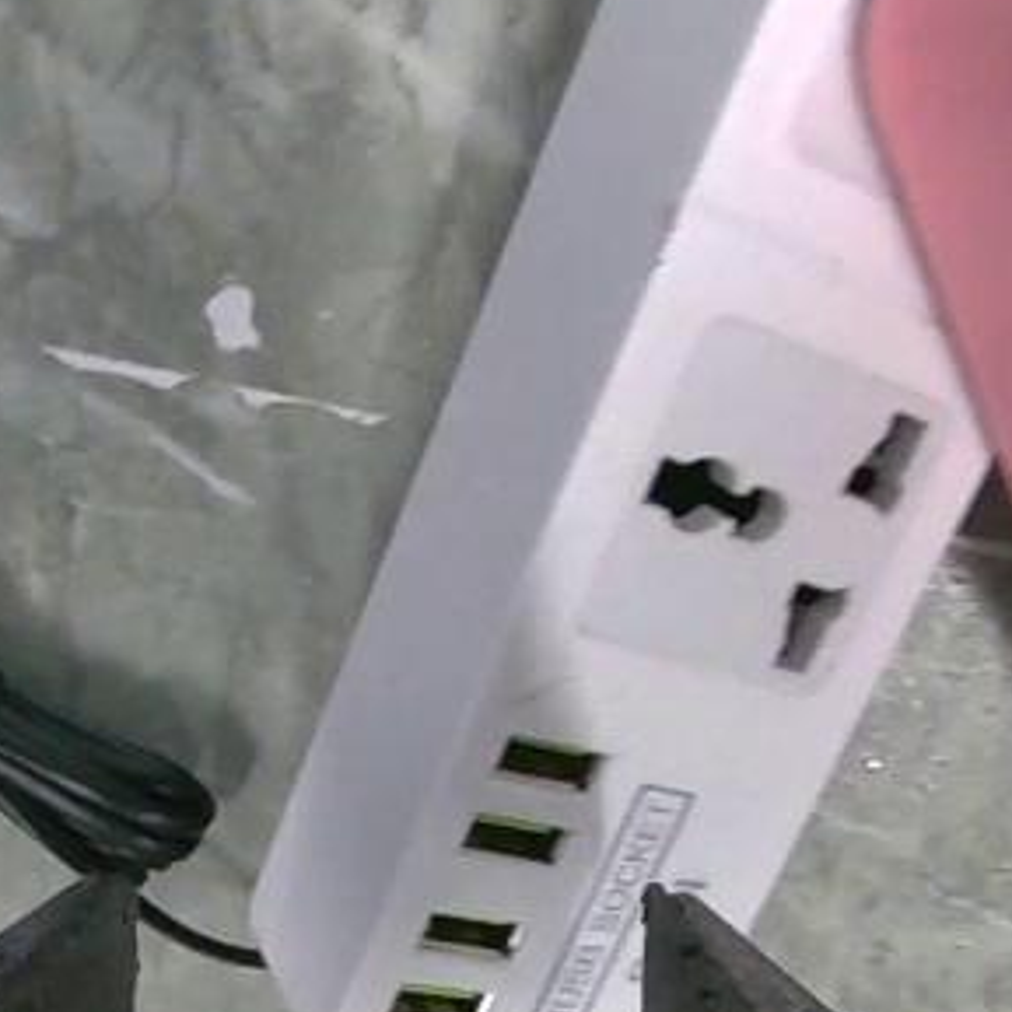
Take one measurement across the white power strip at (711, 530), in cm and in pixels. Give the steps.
Physical span ≈ 5.6 cm
Edges: (439, 424), (912, 608)
Span in pixels = √((912 − 439)² + (608 − 424)²) = 508 px
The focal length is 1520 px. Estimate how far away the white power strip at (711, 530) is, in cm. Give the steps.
Depth = focal length × physical span ÷ span in pixels = 1520 × 5.6 ÷ 508 = 16.8 cm
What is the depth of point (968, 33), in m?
0.120
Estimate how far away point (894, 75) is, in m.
0.130
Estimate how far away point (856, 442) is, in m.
0.155
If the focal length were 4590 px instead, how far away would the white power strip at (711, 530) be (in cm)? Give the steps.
Depth = focal length × physical span ÷ span in pixels = 4590 × 5.6 ÷ 508 = 50.6 cm
